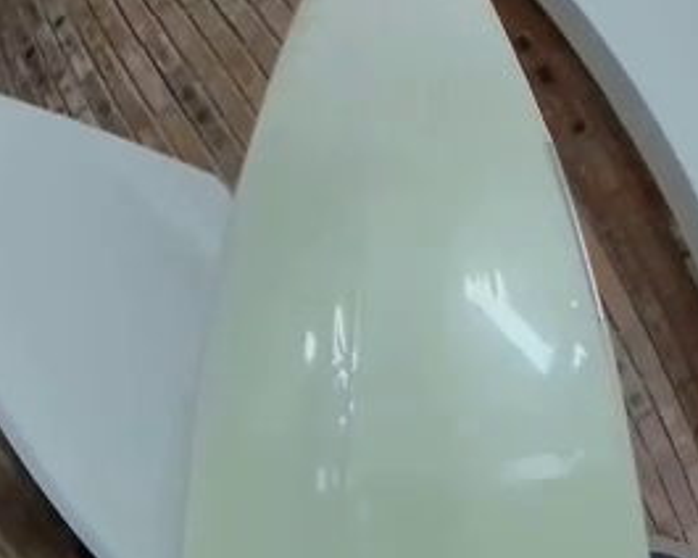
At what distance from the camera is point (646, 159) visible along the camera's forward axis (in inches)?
23.83

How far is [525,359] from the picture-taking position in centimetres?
6.8

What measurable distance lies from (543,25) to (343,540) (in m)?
0.919

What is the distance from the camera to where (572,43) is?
0.630 metres

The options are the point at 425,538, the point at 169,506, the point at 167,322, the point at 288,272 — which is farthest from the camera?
the point at 167,322

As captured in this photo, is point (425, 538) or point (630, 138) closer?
point (425, 538)

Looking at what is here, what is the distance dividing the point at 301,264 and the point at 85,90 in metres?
1.103

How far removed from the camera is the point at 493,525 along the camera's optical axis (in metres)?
0.054

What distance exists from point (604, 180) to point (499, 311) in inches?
30.53

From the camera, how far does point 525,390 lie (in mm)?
65

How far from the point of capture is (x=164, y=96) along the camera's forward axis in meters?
0.832

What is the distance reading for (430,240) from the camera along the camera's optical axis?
82mm

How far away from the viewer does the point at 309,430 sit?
67 millimetres

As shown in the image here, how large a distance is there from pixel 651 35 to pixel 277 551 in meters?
0.827

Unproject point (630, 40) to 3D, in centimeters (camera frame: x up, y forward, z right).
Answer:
(41.8, 53.0, 43.3)

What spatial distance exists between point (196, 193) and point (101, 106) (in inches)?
18.62

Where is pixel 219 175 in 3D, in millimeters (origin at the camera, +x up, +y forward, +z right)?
(211, 807, -257)

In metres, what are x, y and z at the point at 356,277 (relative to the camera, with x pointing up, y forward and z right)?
(0.000, 0.080, 0.001)

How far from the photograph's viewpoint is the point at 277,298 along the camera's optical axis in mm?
80

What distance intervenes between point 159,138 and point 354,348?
3.010 feet

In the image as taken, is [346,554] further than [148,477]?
No

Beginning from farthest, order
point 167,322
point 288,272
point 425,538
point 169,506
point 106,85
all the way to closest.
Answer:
1. point 106,85
2. point 167,322
3. point 169,506
4. point 288,272
5. point 425,538

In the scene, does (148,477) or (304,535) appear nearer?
(304,535)
